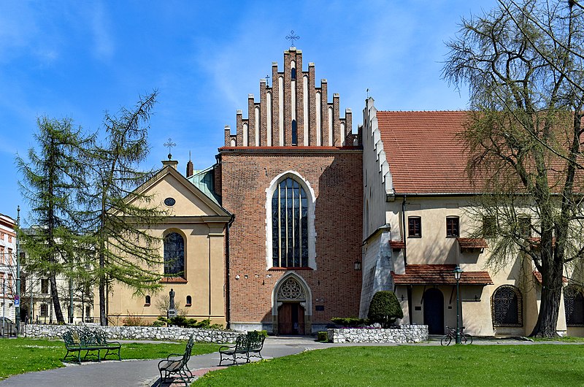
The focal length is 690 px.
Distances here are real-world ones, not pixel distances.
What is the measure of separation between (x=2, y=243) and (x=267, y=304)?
121 ft

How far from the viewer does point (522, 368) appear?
16.4m

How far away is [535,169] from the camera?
27.6 meters

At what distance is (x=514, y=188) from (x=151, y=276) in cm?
1843

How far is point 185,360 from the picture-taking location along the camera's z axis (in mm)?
14219

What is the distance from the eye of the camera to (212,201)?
1608 inches

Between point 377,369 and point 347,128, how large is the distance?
2646 cm

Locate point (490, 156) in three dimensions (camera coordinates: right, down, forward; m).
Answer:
(8.06, -1.49, 28.12)

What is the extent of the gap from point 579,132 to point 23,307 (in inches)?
2259

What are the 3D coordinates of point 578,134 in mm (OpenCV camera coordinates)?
(11038, -2264, 26734)

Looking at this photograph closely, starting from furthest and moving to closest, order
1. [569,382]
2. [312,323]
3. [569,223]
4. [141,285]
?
1. [312,323]
2. [141,285]
3. [569,223]
4. [569,382]

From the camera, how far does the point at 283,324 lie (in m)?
40.7

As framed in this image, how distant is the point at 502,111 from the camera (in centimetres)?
2645

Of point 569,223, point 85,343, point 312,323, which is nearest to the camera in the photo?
point 85,343

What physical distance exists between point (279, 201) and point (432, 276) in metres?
12.1

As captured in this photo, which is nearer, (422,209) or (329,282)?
(422,209)

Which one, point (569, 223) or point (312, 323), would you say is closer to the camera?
point (569, 223)

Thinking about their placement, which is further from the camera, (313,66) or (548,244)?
(313,66)

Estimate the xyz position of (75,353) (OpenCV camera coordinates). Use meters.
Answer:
(-6.52, 4.82, 20.89)

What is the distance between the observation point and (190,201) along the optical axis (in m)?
41.2

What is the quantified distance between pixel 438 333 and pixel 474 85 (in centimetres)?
1201

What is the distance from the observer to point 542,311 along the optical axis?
2944cm

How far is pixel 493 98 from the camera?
2577 centimetres
